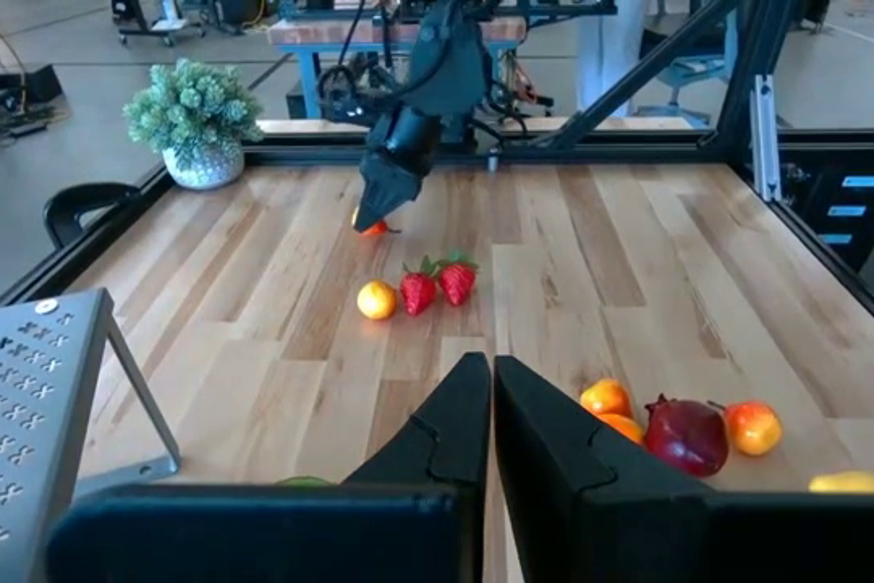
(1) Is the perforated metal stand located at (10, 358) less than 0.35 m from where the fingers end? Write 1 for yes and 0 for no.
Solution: 1
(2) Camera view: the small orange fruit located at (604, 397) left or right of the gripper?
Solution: From what I can see, right.
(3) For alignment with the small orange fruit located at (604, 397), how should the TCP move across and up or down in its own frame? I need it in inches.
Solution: The alignment correction needed for the small orange fruit located at (604, 397) in the tool frame is 4 in right and 5 in down.
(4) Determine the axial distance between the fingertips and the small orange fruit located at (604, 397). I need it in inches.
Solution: Around 8 in to go.
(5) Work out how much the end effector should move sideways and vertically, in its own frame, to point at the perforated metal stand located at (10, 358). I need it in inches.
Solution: Move the gripper 8 in left and 2 in down.
